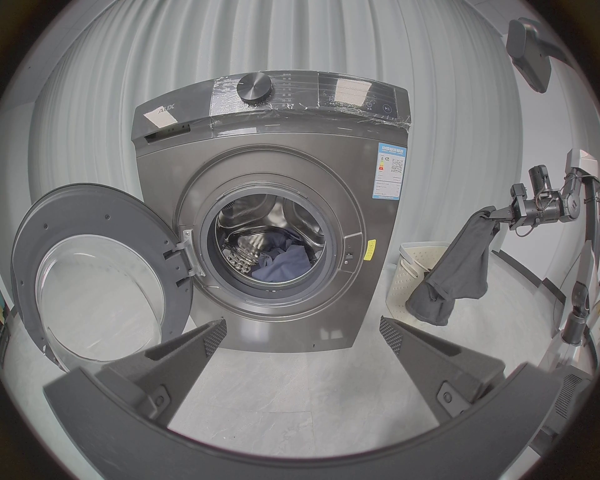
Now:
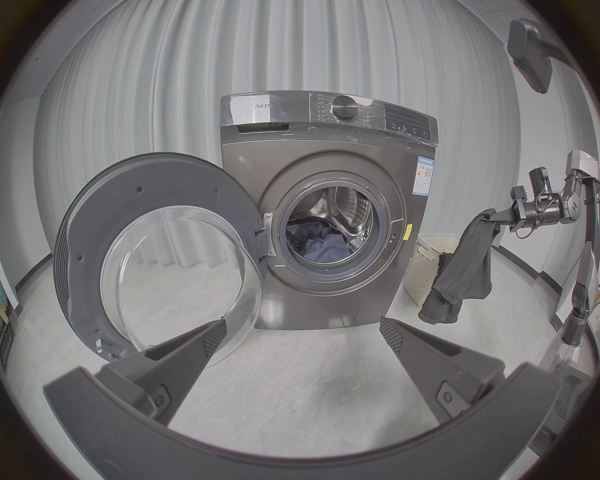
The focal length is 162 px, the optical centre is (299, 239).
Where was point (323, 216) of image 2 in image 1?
[283, 224]
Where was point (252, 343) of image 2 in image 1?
hidden
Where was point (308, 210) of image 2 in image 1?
[264, 217]
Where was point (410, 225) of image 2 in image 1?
[372, 241]
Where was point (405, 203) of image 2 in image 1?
[362, 212]
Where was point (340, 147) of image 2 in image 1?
[253, 142]
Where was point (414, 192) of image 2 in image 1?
[376, 196]
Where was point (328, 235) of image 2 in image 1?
[290, 247]
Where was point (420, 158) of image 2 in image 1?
[382, 146]
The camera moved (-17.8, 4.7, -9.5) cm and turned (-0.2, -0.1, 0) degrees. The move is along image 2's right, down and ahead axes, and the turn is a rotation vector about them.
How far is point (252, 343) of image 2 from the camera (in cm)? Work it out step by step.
Match in image 1: hidden, so can't triangulate
Depth ≈ 59.6 cm
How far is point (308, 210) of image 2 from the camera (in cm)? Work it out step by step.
Match in image 1: (264, 217)
Lens distortion: small
Corrected for the turn = (264, 217) rotated by (0.2, 0.1, 0) degrees = (264, 216)
Parallax in x = 264 − 308 = -44 px
Pixels from centre = 264 − 299 = -35 px
Depth = (focal length × move right − pixels from centre × move ahead) / parallax = (162 × (-17.8) − (-35) × (-9.5)) / (-44) = (-2883.6 − 332.5) / (-44) = -3216.1 / (-44) = 73.1 cm
